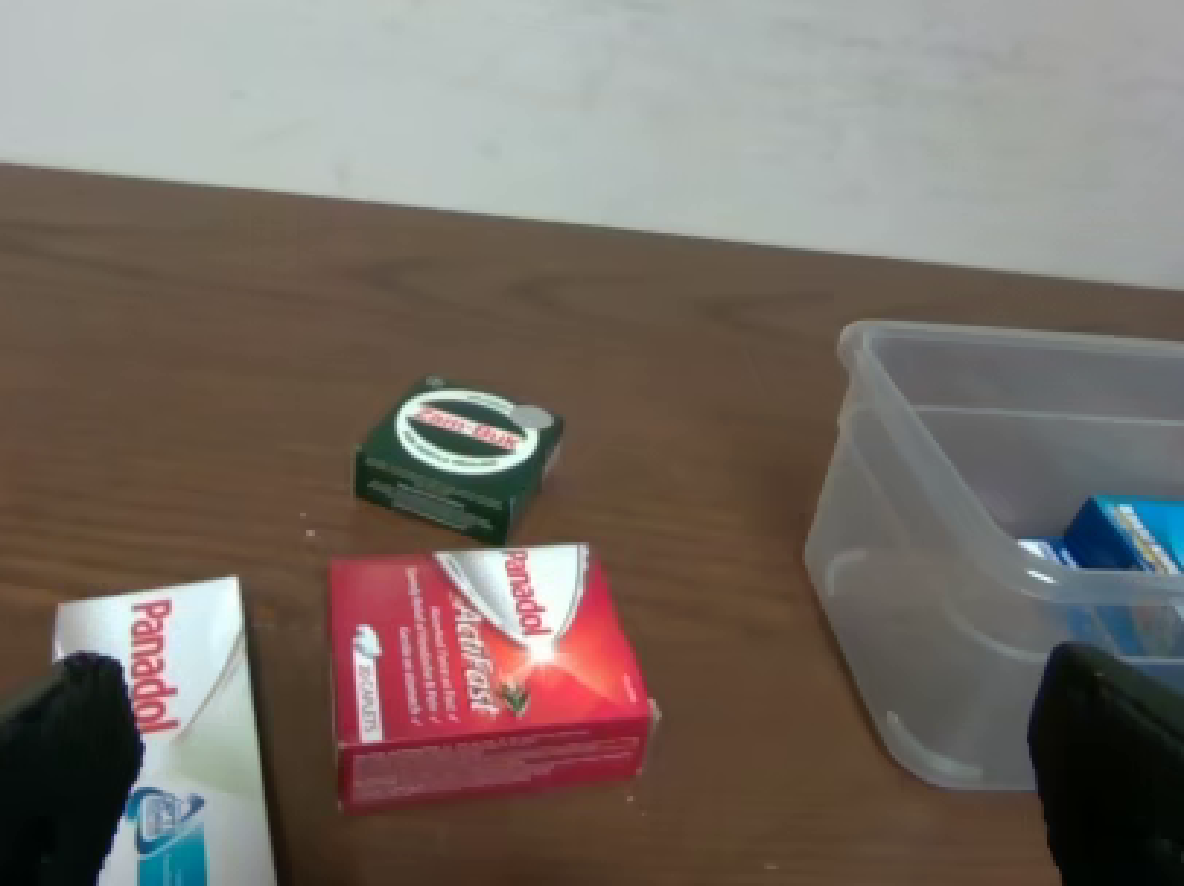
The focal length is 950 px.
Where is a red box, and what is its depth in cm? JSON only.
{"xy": [491, 700], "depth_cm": 26.1}
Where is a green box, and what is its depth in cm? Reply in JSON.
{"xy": [453, 459], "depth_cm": 35.8}
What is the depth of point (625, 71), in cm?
57.3
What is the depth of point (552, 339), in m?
0.494
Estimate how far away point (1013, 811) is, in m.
0.289
